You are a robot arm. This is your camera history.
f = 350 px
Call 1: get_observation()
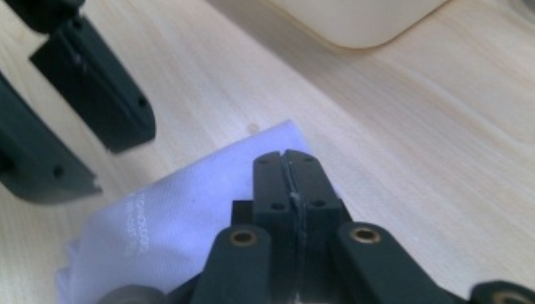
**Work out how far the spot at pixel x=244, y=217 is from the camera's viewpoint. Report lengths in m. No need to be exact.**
I'd say 0.08 meters.

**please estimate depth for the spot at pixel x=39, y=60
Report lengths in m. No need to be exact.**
About 0.10 meters.

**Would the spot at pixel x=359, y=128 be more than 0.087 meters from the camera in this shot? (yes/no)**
yes

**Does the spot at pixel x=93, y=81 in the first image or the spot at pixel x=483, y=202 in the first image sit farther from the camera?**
The spot at pixel x=483, y=202 in the first image sits farther back.

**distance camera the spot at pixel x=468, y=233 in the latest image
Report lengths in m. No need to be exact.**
Roughly 0.13 meters.

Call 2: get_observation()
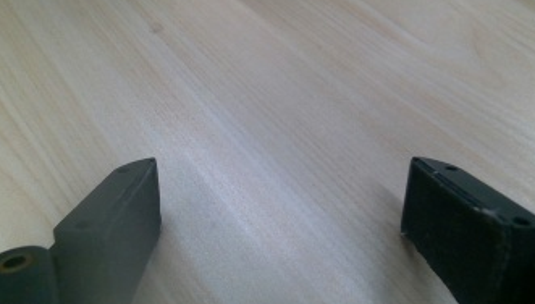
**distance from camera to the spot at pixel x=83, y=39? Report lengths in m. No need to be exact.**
It's about 0.14 meters away.

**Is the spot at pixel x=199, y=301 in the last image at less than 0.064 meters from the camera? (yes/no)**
no

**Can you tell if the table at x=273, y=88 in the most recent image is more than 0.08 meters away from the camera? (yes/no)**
yes

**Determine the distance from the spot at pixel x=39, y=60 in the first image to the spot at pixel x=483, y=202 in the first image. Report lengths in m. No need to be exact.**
Somewhere around 0.16 meters.

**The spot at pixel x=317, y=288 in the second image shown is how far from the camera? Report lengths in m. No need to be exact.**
Depth: 0.09 meters.

